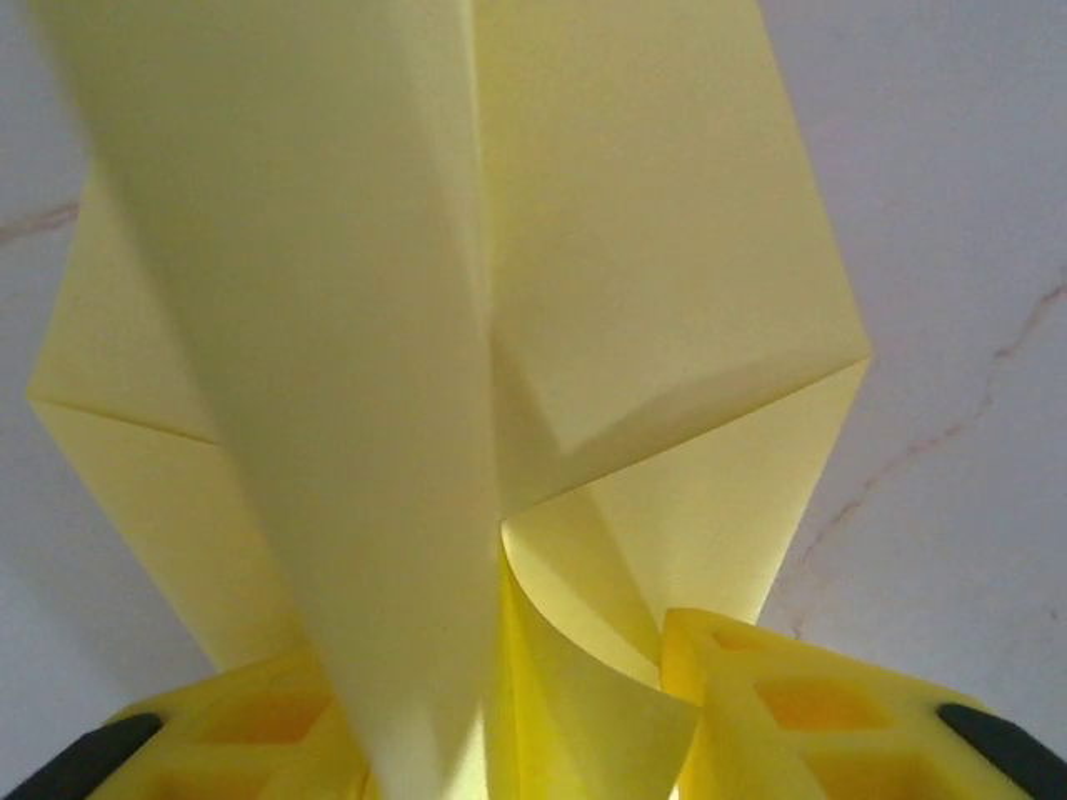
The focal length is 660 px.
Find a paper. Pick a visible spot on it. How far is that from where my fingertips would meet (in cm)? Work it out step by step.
Where the fingertips would meet: at (545, 642), depth ≈ 9.4 cm
Paper: at (487, 262), depth ≈ 8.4 cm
Ahead = object depth − fingertip depth = 8.4 − 9.4 = -1.0 cm
Right of the fingertips ≈ -0.8 cm
Down from the fingertips ≈ -5.2 cm
Distance = √(ahead² + right² + down²) = √((-1.0)² + (-0.8)² + (-5.2)²) = 5.4 cm
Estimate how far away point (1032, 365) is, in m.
0.097
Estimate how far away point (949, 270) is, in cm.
9.3
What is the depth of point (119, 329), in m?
0.081
